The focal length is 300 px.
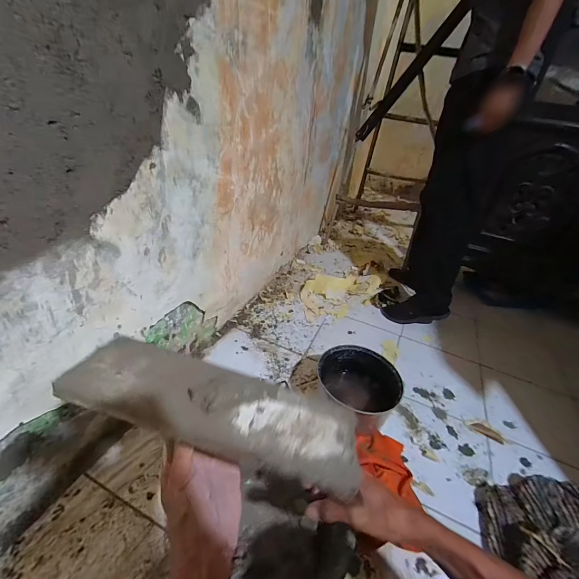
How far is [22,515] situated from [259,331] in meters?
0.755

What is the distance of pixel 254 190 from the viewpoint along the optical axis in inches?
39.76

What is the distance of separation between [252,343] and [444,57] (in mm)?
1434

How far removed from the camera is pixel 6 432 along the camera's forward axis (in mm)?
516

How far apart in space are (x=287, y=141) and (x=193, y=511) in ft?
3.645

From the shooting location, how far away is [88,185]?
1.633 feet

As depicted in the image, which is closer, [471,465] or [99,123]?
[99,123]

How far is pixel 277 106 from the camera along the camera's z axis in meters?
0.963

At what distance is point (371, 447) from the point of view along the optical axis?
776 millimetres

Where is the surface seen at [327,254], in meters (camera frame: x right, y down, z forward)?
(0.225, -0.207, 1.763)

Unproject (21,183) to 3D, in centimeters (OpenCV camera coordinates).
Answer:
(-36.7, -14.6, 41.0)

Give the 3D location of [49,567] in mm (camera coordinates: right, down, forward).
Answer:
(-446, 517, 557)

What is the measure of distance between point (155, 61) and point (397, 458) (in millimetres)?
995

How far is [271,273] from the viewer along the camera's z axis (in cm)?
144.4

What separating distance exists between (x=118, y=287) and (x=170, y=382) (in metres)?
0.381

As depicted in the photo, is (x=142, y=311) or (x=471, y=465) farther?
(x=471, y=465)

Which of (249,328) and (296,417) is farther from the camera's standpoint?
(249,328)

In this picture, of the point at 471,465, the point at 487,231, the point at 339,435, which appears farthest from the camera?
the point at 487,231

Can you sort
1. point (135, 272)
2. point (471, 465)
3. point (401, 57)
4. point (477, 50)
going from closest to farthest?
point (135, 272), point (471, 465), point (477, 50), point (401, 57)

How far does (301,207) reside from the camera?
1.536 metres

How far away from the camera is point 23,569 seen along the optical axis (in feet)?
1.824

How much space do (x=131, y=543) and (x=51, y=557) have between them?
139 mm

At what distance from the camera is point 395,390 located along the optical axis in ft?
2.901
